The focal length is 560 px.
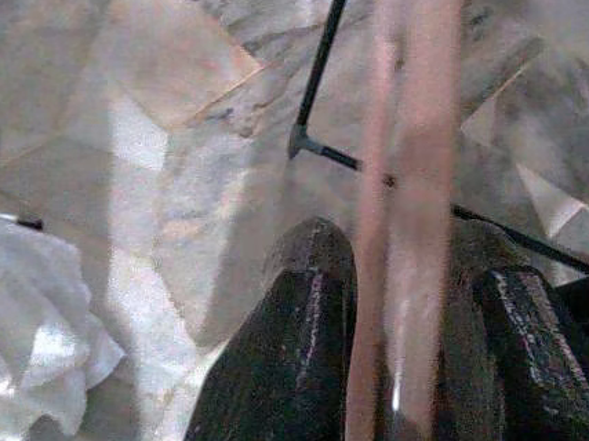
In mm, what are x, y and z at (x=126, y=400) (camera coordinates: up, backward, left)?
(-226, -730, 209)

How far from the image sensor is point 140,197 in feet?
2.711

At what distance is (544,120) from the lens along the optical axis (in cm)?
90.9

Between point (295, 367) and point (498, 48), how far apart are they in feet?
3.352

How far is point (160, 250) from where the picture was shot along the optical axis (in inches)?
31.55

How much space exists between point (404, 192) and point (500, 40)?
1013mm

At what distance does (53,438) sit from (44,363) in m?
0.263

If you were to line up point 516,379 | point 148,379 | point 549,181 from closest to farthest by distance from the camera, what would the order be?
point 516,379 < point 148,379 < point 549,181

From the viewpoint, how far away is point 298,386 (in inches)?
2.40

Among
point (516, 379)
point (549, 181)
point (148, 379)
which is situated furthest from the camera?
point (549, 181)

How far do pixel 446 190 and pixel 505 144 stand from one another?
888mm

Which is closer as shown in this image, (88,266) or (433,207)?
(433,207)

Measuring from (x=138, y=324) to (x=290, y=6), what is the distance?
0.579m

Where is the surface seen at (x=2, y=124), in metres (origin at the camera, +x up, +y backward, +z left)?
(0.142, -0.863, 0.428)

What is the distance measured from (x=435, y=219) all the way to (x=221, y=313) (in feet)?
2.376

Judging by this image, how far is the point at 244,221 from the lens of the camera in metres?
0.822

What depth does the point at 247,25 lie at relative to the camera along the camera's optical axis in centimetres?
93.6

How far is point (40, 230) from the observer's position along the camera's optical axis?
0.805m

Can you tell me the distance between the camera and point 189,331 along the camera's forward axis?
0.765 metres

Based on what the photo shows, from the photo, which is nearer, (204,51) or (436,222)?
(436,222)

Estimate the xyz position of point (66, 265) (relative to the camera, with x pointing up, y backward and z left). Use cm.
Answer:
(-5.6, -73.9, 28.6)

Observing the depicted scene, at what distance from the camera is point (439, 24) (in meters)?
0.075

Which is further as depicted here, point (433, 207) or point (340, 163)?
point (340, 163)
